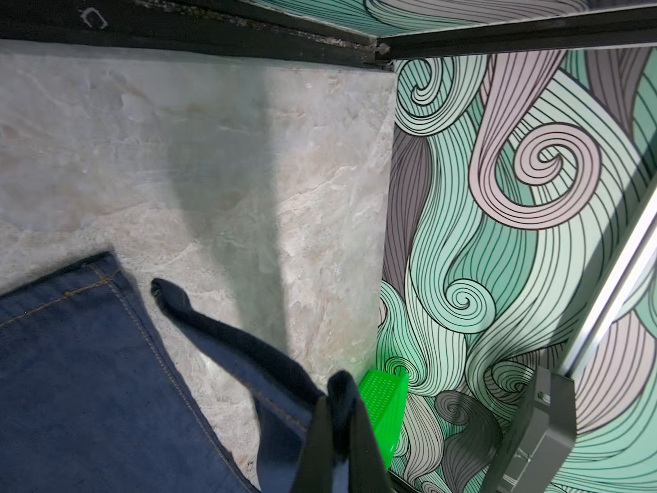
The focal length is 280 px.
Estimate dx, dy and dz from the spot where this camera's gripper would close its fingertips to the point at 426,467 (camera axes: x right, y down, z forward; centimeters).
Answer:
(31.8, 62.1, 78.1)

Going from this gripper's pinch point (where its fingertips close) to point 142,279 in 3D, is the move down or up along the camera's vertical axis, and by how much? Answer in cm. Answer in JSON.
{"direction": "up", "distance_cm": 2.9}

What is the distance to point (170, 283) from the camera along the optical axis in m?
0.234

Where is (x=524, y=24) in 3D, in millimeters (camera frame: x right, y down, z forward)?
(261, -276, 367)

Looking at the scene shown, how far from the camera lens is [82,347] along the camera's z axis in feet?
0.644

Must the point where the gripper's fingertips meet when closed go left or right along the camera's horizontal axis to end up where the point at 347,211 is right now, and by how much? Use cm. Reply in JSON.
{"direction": "right", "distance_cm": 3.0}

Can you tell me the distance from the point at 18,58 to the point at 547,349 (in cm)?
75.5

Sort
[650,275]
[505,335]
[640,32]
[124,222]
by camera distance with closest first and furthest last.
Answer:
[124,222] < [640,32] < [650,275] < [505,335]

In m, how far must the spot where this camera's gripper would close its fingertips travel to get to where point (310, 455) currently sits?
0.027

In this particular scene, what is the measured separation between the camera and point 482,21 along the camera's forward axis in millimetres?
370

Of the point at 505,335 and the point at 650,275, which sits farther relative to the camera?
the point at 505,335

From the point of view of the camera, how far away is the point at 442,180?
20.84 inches

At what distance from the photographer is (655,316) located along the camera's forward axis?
40.8 cm

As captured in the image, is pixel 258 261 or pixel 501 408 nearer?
pixel 258 261

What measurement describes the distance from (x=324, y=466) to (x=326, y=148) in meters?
0.346

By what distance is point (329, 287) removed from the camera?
0.466 metres

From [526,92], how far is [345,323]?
1.537ft

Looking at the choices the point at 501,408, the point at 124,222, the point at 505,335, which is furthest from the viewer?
the point at 501,408

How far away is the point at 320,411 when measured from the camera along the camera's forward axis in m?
0.084

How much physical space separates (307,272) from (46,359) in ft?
0.883

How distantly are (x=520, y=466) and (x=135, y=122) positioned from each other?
0.708 meters

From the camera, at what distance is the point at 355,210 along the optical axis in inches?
18.60

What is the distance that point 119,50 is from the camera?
179 mm

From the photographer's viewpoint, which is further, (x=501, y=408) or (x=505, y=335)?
(x=501, y=408)

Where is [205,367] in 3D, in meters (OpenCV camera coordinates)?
(-0.128, 0.118, 0.291)

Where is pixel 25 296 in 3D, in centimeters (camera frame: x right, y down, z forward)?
(-17.8, 2.7, 16.7)

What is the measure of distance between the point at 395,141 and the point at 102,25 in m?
0.458
